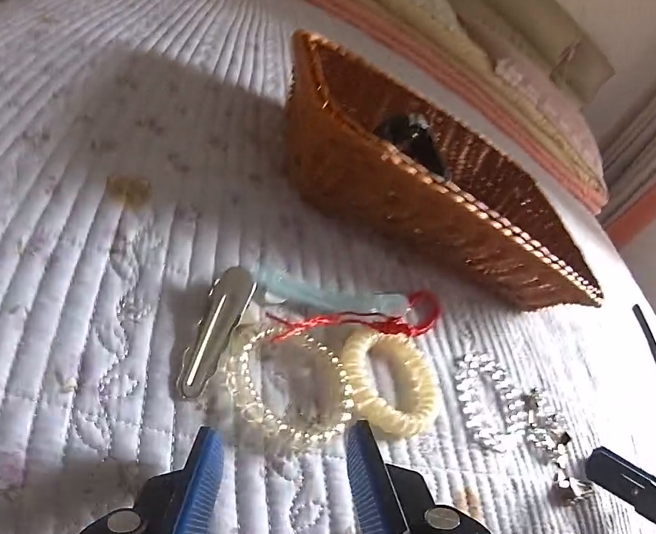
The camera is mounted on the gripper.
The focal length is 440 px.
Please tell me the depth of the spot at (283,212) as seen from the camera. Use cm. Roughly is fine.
~23 centimetres
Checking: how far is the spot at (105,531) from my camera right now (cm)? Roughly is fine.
~6 centimetres
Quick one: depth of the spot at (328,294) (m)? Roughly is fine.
~0.20 metres
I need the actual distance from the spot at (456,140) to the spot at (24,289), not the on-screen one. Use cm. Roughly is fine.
~37 centimetres
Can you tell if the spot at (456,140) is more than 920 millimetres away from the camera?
No
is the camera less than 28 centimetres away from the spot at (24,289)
Yes
